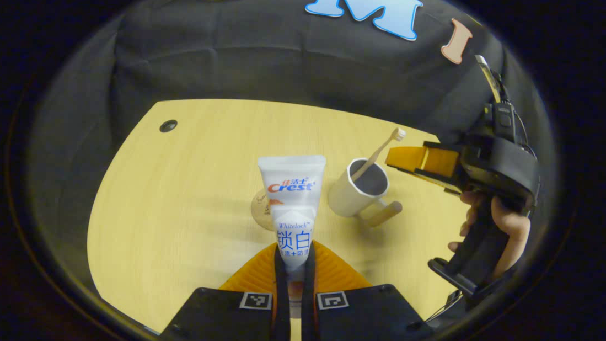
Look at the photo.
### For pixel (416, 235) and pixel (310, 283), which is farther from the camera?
pixel (416, 235)

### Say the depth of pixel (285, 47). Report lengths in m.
~0.525 m

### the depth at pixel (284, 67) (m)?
~0.597 m

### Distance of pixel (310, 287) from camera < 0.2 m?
yes

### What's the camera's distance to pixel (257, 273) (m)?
~0.089 m

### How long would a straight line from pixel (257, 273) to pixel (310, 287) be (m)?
~0.035 m

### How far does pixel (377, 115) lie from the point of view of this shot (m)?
~0.779 m

